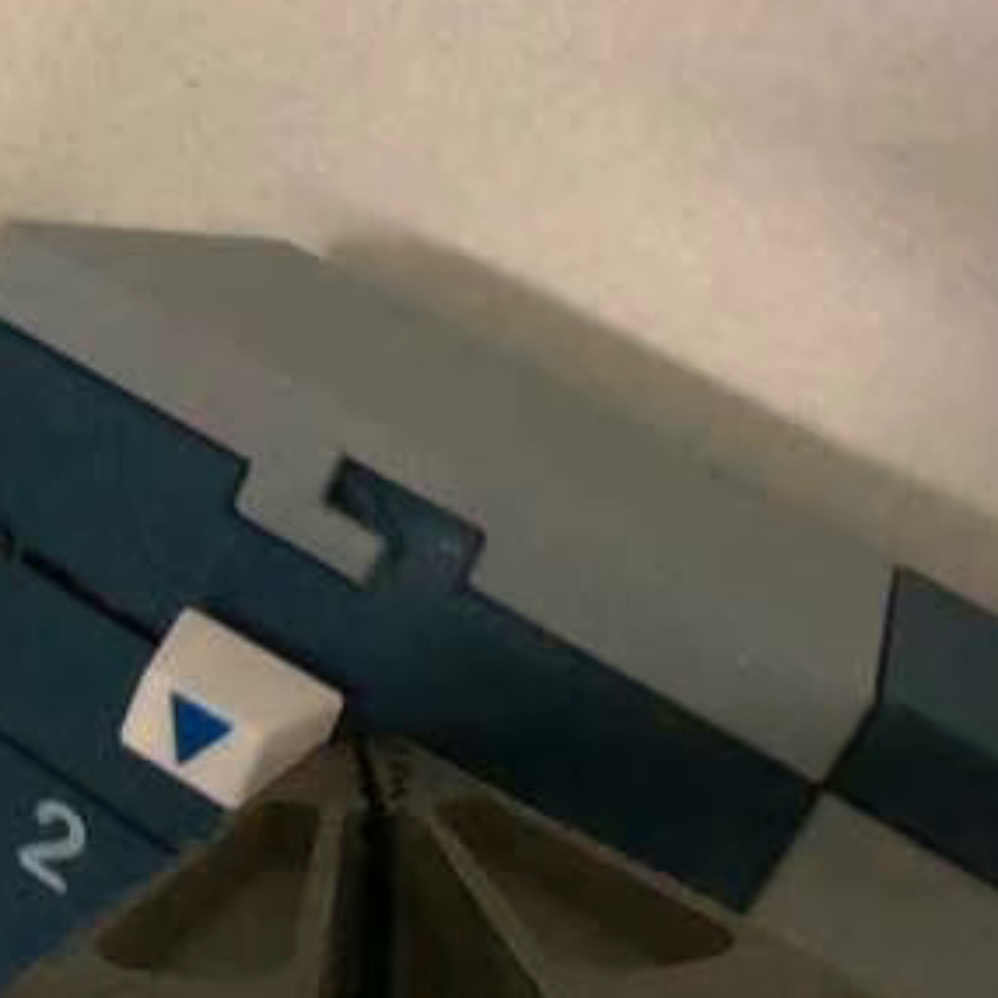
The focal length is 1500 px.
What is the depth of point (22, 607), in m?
0.16
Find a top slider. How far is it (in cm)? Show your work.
Position in the image: (232, 705)
Edges: (189, 783), (269, 652)
Apparent size = √((269 − 189)² + (783 − 652)²) = 153 px
Actual size ≈ 1.5 cm
Depth = focal length × actual size / apparent size = 1500 × 1.5 / 153 = 14.7 cm
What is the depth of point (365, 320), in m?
0.19
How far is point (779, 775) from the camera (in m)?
0.14
